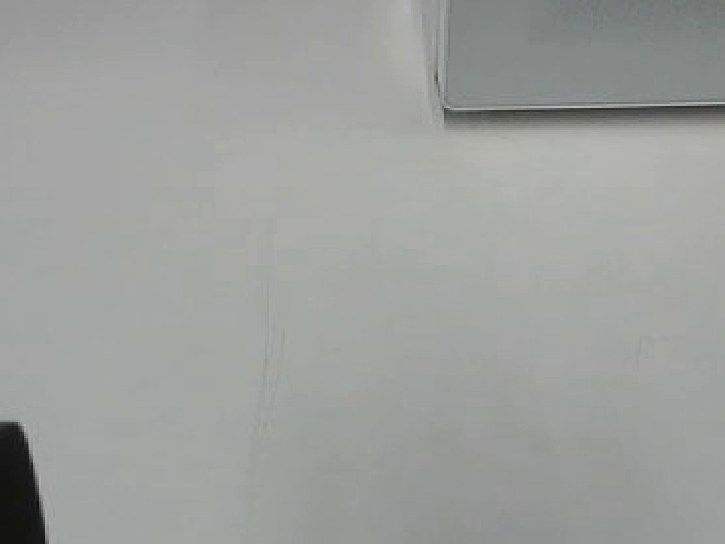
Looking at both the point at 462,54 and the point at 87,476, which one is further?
the point at 462,54

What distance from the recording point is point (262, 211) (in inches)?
20.36

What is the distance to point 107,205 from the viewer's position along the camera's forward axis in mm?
525

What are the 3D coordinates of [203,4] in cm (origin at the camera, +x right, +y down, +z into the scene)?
(-10.4, -17.5, 63.9)

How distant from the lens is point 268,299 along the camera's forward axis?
1.570ft

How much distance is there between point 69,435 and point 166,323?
6.7cm

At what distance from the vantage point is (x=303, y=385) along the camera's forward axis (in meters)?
0.445

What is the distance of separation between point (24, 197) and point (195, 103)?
0.110 m

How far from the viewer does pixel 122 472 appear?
0.423 metres

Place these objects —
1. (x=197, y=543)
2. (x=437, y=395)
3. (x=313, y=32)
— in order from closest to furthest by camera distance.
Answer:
(x=197, y=543) → (x=437, y=395) → (x=313, y=32)

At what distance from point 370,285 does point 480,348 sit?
0.065 metres

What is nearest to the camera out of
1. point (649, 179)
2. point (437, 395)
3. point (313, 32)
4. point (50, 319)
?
point (437, 395)

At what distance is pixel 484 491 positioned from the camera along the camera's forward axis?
40.6 centimetres

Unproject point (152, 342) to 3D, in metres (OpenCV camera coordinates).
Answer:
(-0.098, 0.033, 0.466)

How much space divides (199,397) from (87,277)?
9.6 centimetres

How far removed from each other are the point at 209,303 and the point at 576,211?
0.639 ft

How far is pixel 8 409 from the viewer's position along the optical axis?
44.6cm

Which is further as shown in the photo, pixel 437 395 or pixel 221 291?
pixel 221 291

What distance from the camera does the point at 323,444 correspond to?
0.425 meters

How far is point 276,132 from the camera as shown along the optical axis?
556mm

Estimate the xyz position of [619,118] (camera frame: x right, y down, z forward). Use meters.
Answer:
(0.148, -0.088, 0.548)

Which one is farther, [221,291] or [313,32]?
[313,32]

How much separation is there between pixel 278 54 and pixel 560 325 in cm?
26.1
